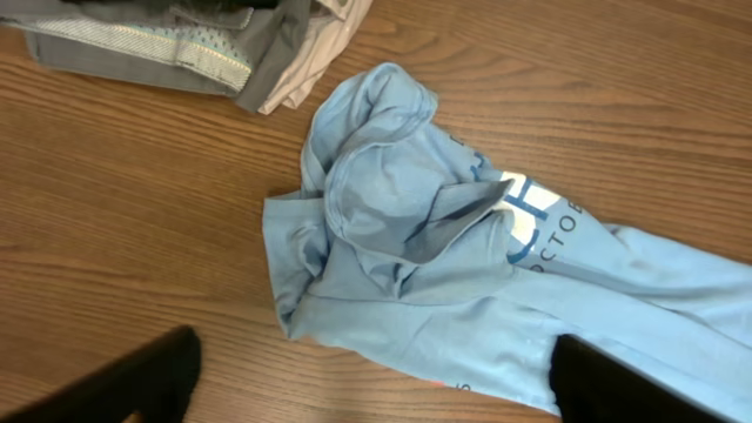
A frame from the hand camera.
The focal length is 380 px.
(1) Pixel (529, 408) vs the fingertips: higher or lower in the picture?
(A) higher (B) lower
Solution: (B) lower
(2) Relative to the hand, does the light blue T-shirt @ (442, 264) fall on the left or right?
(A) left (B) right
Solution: (B) right
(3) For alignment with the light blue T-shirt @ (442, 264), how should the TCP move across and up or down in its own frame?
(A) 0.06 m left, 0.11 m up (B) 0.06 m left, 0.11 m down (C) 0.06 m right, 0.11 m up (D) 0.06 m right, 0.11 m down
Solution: (D) 0.06 m right, 0.11 m down
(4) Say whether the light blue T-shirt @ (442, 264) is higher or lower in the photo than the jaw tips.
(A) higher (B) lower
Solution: (A) higher
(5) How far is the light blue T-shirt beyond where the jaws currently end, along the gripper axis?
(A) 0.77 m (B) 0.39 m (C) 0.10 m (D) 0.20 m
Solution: (D) 0.20 m
